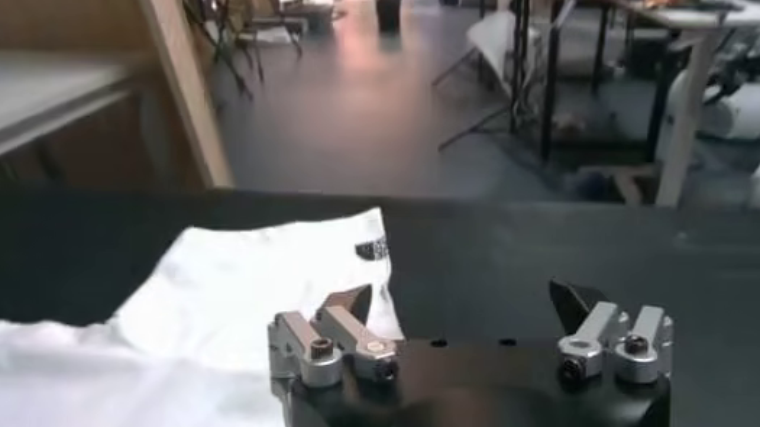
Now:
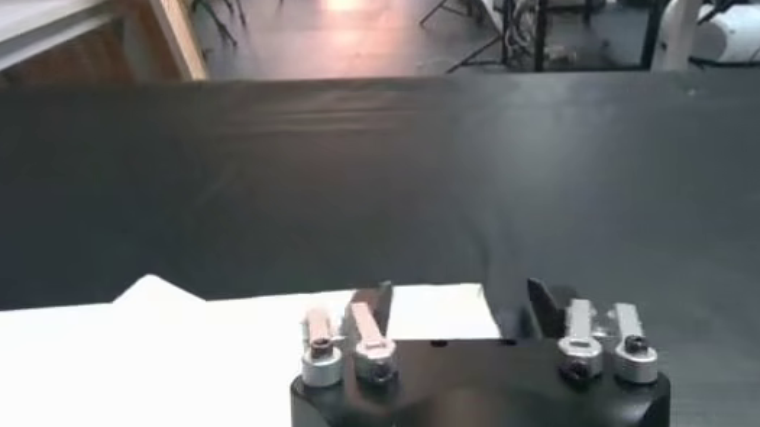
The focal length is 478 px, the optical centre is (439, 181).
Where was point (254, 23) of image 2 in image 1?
[271, 78]
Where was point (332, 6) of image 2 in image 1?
[348, 64]
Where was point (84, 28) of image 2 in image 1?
[103, 102]
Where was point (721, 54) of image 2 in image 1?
[729, 131]
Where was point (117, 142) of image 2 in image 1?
[109, 264]
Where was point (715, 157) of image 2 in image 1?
[705, 326]
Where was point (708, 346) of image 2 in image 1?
out of view
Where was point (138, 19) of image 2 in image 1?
[155, 92]
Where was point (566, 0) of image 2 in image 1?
[575, 69]
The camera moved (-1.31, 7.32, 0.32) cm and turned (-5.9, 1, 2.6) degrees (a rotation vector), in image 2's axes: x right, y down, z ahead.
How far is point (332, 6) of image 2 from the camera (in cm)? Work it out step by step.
Match in image 1: (348, 64)
Lens distortion: small
With the camera's turn undone = (348, 64) rotated by (5.9, -1, -2.6) degrees = (330, 14)
Disparity in y = 14 - 6 = 8 px, too small to triangulate
Depth: about 373.9 cm
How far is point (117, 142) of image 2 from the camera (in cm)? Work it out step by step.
Match in image 1: (109, 264)
Lens distortion: small
With the camera's turn undone = (109, 264) rotated by (5.9, -1, -2.6) degrees = (104, 230)
Disparity in y = 230 - 142 = 88 px
Pixels from centre = 230 - 181 = 49 px
Depth = (focal length * move down - pixels from centre * move ahead) / disparity = (478 * 7.32 - 49 * 0.32) / 88 = (3498.96 - 15.68) / 88 = 3483.28 / 88 = 39.6 cm
